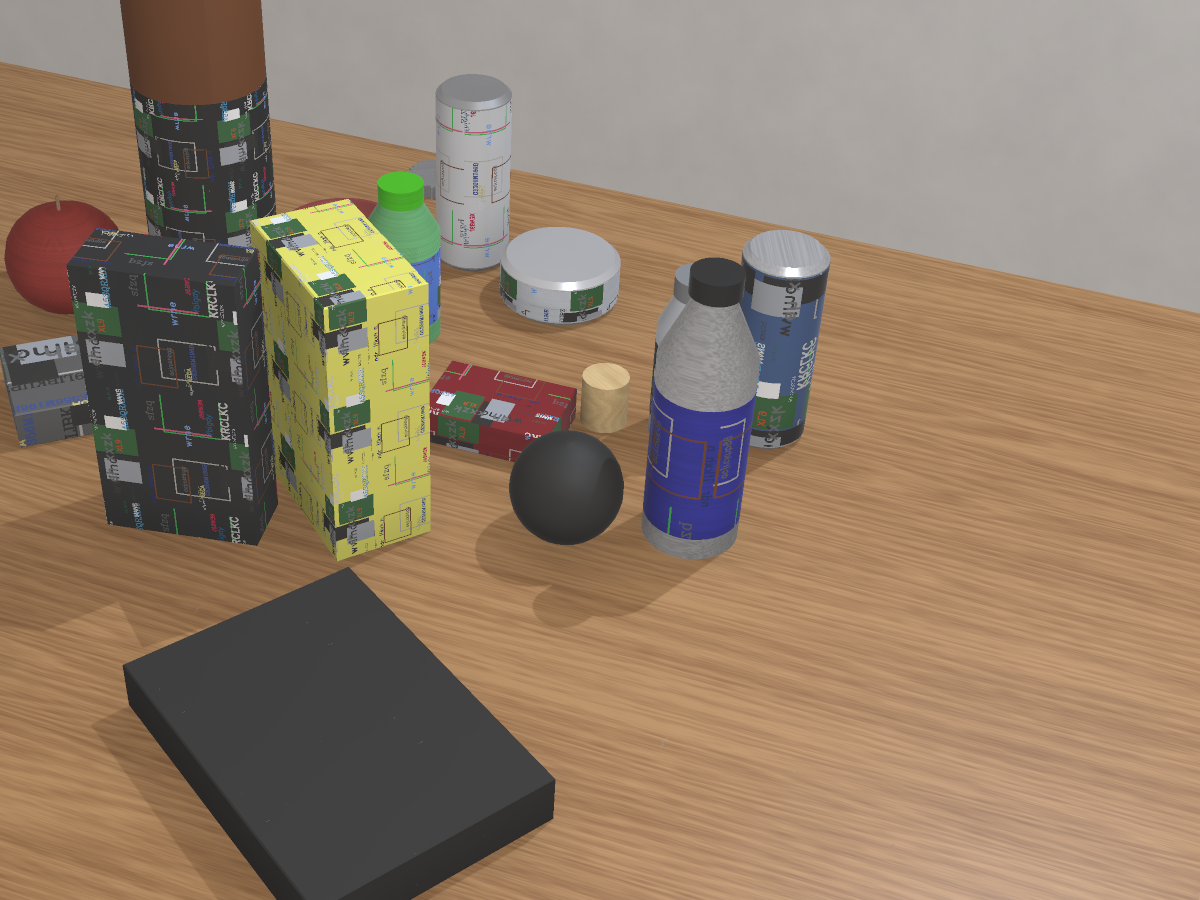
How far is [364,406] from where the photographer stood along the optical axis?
90.4cm

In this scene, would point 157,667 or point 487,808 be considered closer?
point 487,808

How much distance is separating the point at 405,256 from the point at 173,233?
16.6cm

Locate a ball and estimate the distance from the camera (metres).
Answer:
(566, 487), 0.937 metres

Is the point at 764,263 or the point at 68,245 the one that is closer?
the point at 764,263

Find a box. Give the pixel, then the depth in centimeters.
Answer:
(346, 375), 88.6 centimeters

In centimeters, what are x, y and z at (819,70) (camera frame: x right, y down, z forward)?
(18.2, -31.4, 138.4)

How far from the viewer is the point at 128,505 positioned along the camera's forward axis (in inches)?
37.82

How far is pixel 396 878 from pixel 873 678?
0.291 m

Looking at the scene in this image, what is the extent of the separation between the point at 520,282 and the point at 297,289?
0.294 meters

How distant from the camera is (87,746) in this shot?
836mm

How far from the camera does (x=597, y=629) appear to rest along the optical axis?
0.924 m

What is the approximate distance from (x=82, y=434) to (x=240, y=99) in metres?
0.238

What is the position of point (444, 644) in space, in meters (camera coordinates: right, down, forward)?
(-0.084, 0.106, 0.908)

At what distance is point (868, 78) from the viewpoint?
1375 mm

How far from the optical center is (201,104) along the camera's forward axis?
1068 mm

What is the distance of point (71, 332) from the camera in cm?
113.0

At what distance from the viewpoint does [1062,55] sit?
4.305ft
